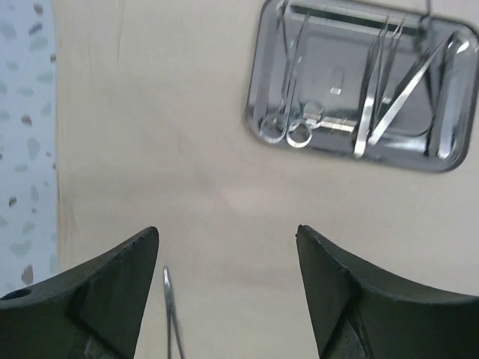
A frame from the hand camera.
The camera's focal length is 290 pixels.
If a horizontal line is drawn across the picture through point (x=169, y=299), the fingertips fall above it.
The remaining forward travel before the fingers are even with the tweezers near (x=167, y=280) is 1.8 inches.
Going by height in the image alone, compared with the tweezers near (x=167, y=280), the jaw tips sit higher.
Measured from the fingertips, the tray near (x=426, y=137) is 10.9 inches away.
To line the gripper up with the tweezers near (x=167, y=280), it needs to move 2.9 inches left.
